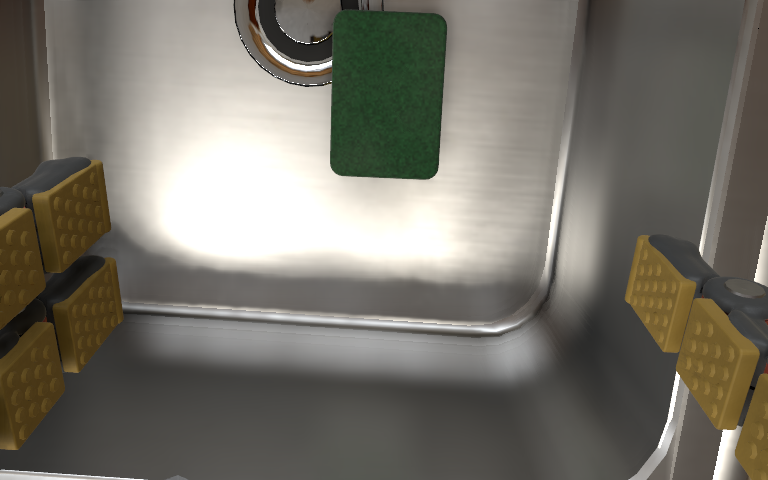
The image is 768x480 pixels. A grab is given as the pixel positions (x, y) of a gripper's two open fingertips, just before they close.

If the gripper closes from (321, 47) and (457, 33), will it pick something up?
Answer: Yes

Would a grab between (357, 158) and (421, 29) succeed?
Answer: No

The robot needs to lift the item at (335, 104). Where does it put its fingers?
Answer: [[318, 92], [458, 99]]

